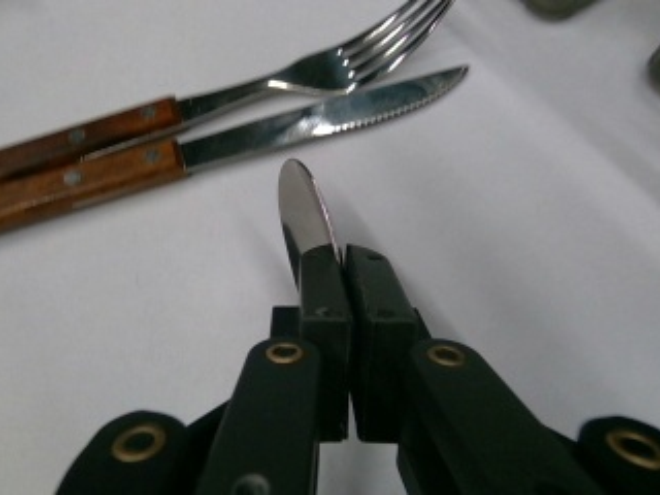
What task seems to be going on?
The gripper seems to be picking up or moving a rounded metal utensil, perhaps to sort or arrange cutlery.
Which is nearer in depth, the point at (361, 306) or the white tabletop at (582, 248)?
The point at (361, 306)
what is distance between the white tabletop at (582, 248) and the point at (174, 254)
~124 mm
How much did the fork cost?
I can't tell the fork's price from the photo.
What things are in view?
Fork, serrated knife, rounded metal piece, black gripper, white surface, dark objects at the top right
